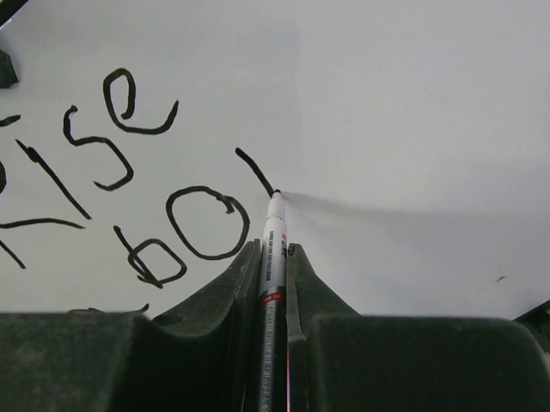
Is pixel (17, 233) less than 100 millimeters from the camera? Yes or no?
No.
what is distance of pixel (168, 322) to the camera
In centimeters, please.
~6.9 centimeters.
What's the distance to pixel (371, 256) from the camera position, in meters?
~0.208 meters.
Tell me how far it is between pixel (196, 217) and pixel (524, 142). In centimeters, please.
~17.4 centimeters.
